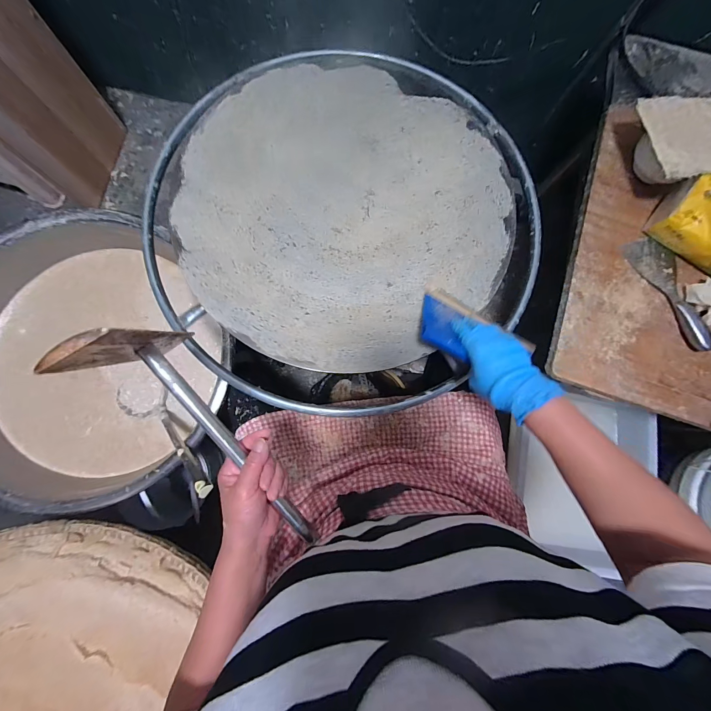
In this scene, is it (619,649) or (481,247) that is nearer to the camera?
(619,649)

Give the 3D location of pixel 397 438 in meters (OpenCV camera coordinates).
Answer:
(0.082, 0.163, 0.617)

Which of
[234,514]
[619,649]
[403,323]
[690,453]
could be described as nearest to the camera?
[619,649]

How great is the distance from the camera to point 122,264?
0.738 meters

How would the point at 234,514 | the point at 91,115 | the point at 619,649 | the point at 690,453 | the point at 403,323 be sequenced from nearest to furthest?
the point at 619,649, the point at 234,514, the point at 403,323, the point at 690,453, the point at 91,115

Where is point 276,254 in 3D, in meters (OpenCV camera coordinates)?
(-0.130, -0.165, 0.515)

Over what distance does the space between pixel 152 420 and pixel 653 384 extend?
0.999 m

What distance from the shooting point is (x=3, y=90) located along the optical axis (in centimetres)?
74.9

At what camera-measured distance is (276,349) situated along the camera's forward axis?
1.620 ft

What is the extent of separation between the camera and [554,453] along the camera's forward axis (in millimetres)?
355

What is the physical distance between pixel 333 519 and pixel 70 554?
1.744ft

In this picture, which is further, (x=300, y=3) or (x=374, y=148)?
(x=300, y=3)

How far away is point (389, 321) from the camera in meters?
0.511

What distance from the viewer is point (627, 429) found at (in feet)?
2.333

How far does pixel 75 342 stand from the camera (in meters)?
0.216

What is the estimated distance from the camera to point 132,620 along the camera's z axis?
53.6cm

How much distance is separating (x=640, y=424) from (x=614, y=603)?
2.124ft

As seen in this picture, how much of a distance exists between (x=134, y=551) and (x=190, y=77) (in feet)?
4.504

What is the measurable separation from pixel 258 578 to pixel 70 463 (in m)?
0.613

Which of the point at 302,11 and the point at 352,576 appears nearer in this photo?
the point at 352,576

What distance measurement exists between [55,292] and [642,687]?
1.049m

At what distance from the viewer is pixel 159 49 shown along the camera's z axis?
0.970m

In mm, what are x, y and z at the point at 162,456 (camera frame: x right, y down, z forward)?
(-431, 225, 704)
